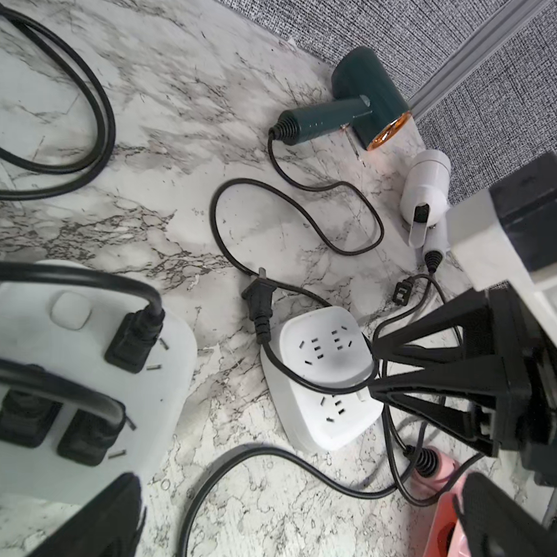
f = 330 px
Moving straight along its axis, the tool tip reaches the level of the white socket block @ <319, 345> after 0.151 meters.
Right now, the black plug @ <257, 294> is 0.163 meters from the gripper tips.
The left/right gap between the gripper fingers and the white socket block @ <319, 345> measures 0.019 meters to the right.
